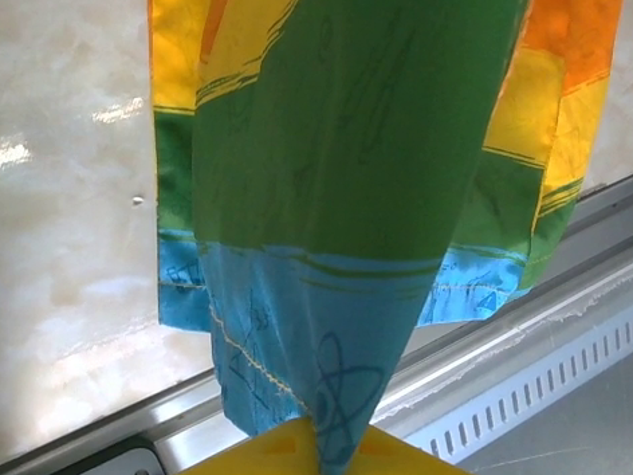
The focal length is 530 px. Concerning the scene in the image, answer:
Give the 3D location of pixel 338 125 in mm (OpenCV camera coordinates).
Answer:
(3, -15, 72)

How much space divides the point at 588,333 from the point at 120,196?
316 millimetres

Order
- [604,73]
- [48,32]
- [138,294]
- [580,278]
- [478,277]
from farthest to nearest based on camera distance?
1. [580,278]
2. [604,73]
3. [478,277]
4. [138,294]
5. [48,32]

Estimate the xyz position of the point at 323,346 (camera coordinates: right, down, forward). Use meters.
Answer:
(0.001, 0.016, 0.075)

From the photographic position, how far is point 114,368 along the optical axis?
0.24 metres

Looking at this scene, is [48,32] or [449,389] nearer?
[48,32]

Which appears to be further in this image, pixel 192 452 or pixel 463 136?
pixel 192 452

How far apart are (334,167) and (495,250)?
0.21 m

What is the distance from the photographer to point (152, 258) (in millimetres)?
237

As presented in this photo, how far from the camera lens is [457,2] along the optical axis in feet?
0.21

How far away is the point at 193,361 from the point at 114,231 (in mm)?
72

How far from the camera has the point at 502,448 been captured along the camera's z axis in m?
0.35

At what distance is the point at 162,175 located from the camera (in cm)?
22.9

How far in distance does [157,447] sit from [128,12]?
197mm

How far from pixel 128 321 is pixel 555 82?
249 millimetres

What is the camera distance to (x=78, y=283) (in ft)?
0.74

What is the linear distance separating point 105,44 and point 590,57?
24.9 centimetres

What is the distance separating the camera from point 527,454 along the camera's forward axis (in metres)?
0.36

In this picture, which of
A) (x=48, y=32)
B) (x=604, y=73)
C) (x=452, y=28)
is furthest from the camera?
(x=604, y=73)

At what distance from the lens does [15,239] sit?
0.21 m

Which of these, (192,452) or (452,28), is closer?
(452,28)

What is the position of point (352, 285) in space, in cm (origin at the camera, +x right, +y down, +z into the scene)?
(0.5, 0.6, 7.1)

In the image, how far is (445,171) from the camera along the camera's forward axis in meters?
0.07
